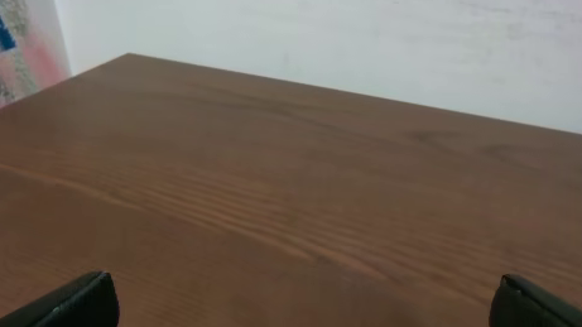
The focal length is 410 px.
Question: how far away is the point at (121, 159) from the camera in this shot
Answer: 17.7 in.

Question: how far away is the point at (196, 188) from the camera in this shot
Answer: 16.2 in.

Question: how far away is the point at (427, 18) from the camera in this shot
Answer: 22.5 in.

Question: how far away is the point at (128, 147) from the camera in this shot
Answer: 18.6 in.

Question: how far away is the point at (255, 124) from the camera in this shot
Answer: 20.8 in.

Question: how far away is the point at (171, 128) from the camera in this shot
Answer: 20.2 in.

